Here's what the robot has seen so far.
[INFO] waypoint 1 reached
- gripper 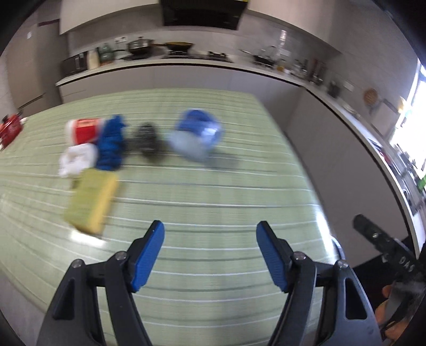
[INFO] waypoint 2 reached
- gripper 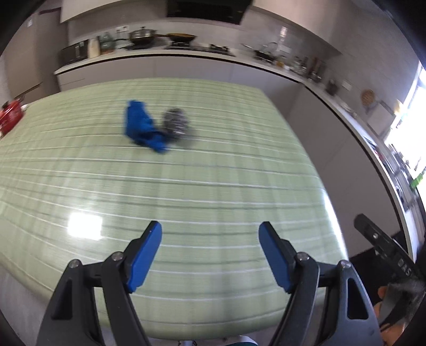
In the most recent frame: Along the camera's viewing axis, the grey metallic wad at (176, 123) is 280 millimetres out.
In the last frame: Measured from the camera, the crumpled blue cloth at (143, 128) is 264 millimetres away.
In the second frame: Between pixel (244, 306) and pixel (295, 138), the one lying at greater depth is pixel (295, 138).
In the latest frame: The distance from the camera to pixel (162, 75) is 1336 millimetres.
